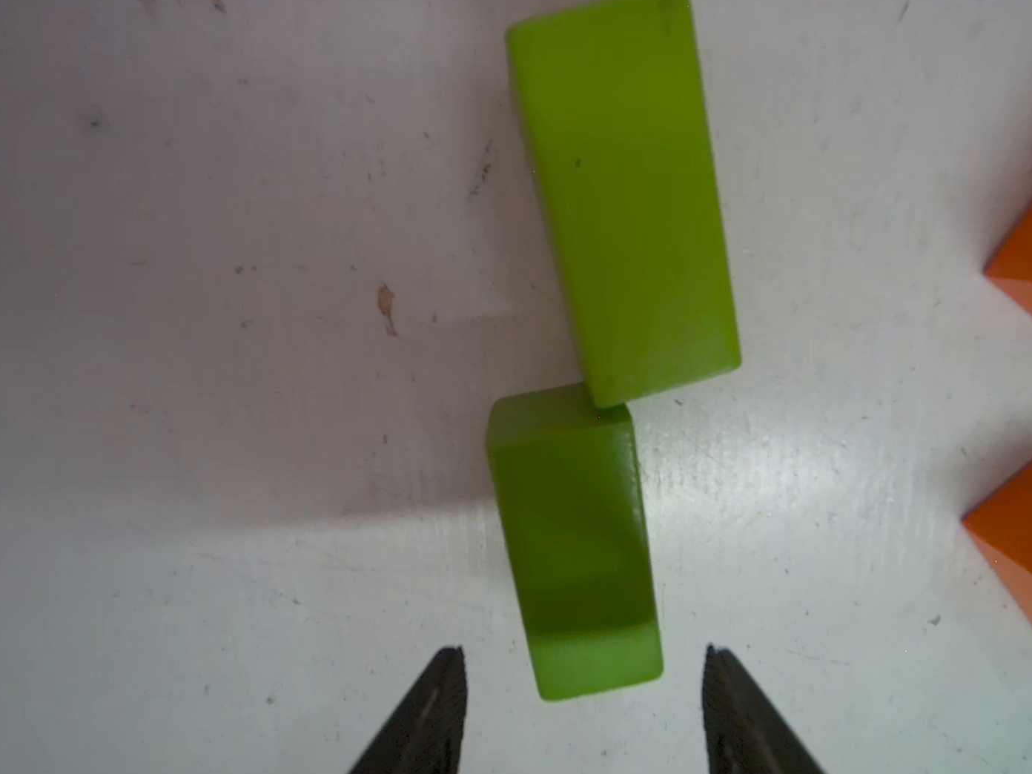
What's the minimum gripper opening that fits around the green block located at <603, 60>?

About 2.9 centimetres.

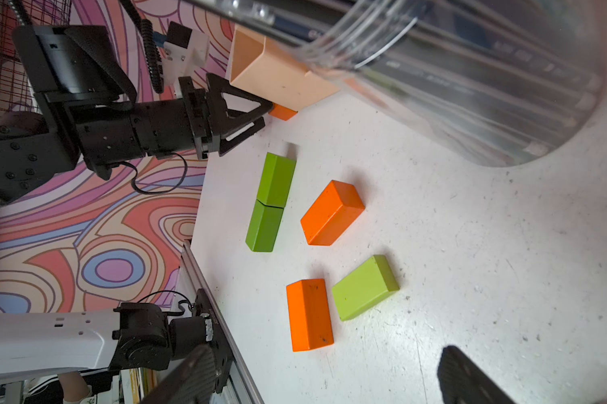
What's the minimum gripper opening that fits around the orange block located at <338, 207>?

About 3.8 centimetres.

